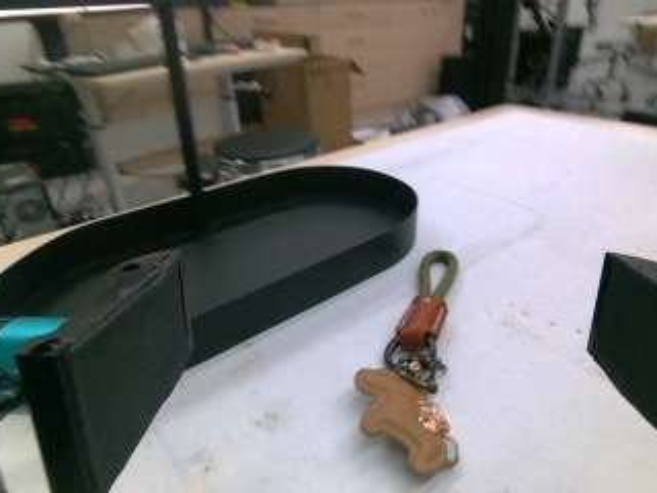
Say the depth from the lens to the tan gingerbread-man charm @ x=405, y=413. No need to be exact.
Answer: around 0.19 m
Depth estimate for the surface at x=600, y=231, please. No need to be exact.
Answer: around 0.35 m
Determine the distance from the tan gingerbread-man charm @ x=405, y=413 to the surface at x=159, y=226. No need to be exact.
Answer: around 0.25 m
